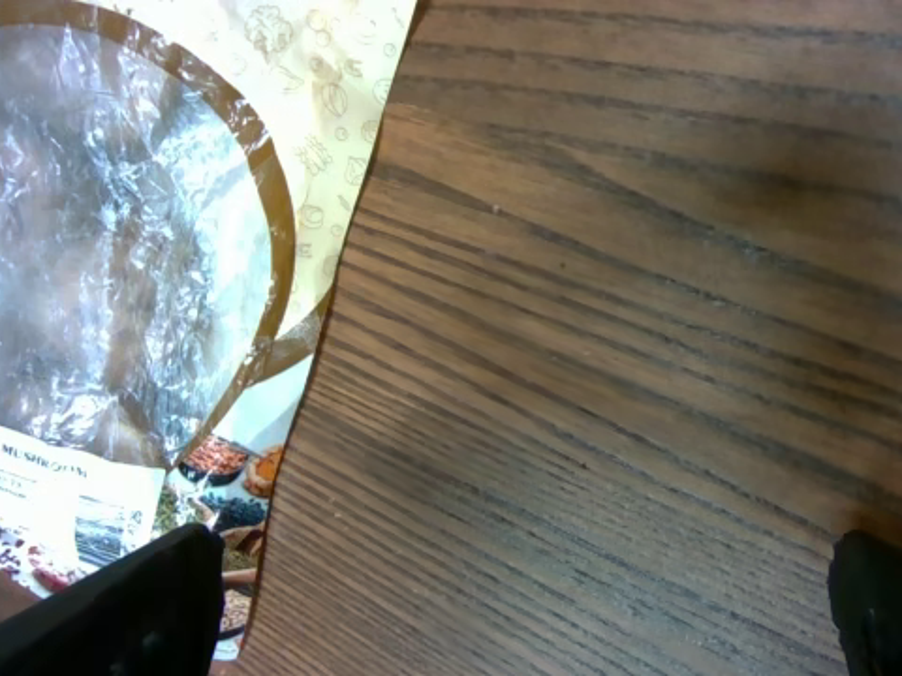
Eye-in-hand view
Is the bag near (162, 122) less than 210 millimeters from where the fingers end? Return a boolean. true
